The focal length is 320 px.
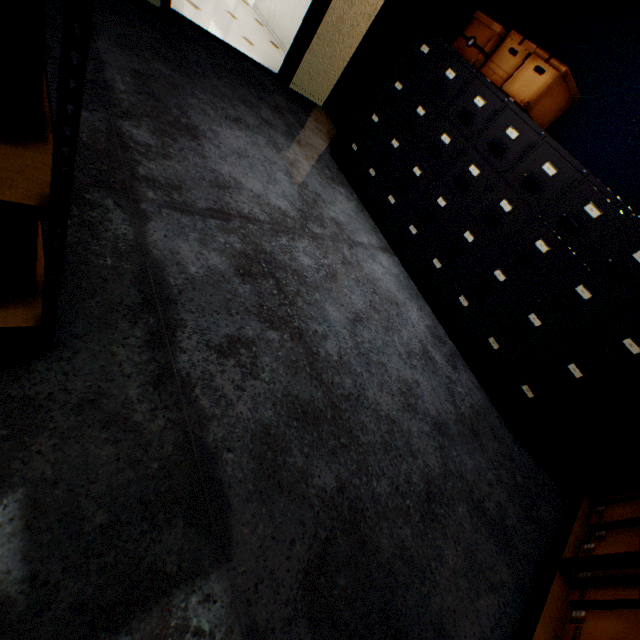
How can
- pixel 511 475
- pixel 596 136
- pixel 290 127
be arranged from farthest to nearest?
pixel 290 127, pixel 596 136, pixel 511 475

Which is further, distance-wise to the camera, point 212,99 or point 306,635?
point 212,99

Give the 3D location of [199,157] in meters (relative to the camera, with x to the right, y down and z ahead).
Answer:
(-0.76, -1.02, 2.02)

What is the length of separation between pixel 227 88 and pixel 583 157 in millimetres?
3080

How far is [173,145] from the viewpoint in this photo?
1.93 meters

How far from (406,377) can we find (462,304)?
38.7 inches

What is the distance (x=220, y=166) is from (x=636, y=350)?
9.10 ft

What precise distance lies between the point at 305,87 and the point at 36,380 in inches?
187

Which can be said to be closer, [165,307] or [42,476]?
[42,476]

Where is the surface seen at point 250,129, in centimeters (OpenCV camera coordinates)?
(-59, -162, 271)

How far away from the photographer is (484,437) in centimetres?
209

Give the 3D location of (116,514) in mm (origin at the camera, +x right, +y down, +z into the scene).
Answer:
(-532, 508, 836)

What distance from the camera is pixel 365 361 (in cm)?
182

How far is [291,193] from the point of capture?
2479 millimetres

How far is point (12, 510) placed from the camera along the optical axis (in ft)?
2.41

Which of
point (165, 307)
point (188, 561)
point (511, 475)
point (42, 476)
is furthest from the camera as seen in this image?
point (511, 475)

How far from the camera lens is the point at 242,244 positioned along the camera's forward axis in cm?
177

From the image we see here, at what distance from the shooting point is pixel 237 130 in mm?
2557

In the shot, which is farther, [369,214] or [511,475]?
[369,214]

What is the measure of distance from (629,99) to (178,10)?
4237mm

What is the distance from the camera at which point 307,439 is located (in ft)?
4.27

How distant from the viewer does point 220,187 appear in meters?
1.96

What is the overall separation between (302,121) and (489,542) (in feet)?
13.5
